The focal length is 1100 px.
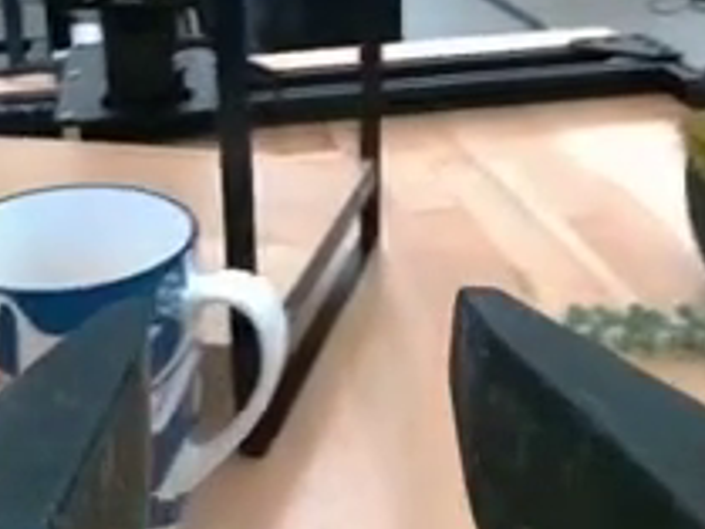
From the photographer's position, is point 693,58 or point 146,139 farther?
point 693,58

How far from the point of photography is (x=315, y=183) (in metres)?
0.529

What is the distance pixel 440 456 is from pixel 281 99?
0.384m

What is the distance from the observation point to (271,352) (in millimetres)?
332

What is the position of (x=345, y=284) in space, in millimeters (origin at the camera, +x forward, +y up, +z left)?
(517, -9, 5)

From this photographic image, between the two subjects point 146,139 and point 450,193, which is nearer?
point 450,193

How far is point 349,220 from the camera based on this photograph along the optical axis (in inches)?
20.03

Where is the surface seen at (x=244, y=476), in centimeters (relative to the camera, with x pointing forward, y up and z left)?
(39.6, -7.6, 4.0)

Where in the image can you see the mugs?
(62, 274)

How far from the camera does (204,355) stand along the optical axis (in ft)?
1.128

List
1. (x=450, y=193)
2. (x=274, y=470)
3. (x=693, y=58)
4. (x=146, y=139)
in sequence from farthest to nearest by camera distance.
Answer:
1. (x=693, y=58)
2. (x=146, y=139)
3. (x=450, y=193)
4. (x=274, y=470)

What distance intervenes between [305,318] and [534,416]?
1.156 ft

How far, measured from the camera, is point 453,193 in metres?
0.634

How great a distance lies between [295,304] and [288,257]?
37 mm

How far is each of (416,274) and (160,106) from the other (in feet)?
0.885

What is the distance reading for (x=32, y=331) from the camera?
1.000 ft

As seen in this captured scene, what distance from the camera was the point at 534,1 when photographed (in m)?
3.957

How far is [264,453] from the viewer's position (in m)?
0.407
